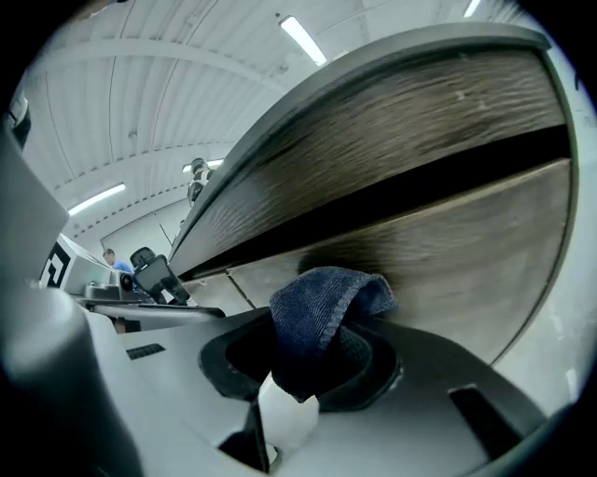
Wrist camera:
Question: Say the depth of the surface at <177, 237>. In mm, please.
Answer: ~205 mm.

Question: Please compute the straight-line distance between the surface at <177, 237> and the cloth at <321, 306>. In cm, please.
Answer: ~26.9 cm.

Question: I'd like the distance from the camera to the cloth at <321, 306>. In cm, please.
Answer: ~7.0 cm.

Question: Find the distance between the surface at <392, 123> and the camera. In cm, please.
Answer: ~4.7 cm.

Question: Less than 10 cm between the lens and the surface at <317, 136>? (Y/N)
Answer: Y.

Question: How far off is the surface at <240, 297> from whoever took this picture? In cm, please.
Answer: ~20.2 cm.

